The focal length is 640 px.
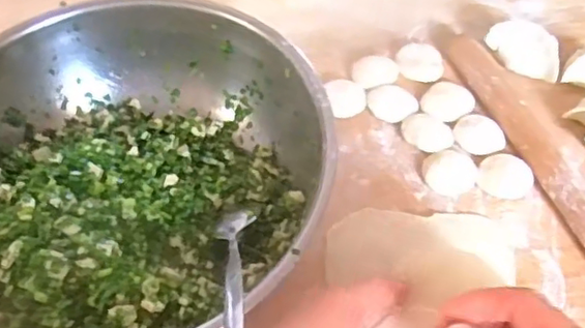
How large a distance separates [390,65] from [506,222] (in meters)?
0.164

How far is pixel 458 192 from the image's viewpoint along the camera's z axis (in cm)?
47.5

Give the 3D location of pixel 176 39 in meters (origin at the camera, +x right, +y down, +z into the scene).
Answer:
(-0.093, -0.099, 0.509)

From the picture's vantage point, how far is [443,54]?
549mm

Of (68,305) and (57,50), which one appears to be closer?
(68,305)

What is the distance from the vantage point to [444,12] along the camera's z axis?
1.899 feet

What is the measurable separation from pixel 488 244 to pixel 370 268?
9.7cm

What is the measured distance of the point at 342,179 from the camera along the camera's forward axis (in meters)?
0.485

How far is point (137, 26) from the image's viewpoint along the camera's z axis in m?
0.507

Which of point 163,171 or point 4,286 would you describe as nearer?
point 4,286

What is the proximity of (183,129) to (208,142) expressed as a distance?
25mm

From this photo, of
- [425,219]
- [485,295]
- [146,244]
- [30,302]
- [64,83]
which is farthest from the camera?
[64,83]

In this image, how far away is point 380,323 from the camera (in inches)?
15.06

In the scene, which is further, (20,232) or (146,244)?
(146,244)

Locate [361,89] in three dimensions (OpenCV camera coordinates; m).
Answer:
(0.057, -0.061, 0.526)

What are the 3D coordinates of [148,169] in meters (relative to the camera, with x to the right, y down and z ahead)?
(-0.099, 0.003, 0.438)

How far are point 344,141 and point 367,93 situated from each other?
50 mm

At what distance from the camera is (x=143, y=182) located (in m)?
0.431

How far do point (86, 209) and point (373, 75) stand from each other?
0.849 feet

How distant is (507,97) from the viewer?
0.515m

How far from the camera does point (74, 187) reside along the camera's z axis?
41.4 cm

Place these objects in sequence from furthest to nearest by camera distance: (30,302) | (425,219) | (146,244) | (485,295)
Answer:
(425,219) → (146,244) → (30,302) → (485,295)

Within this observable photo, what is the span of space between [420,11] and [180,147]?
0.846 ft
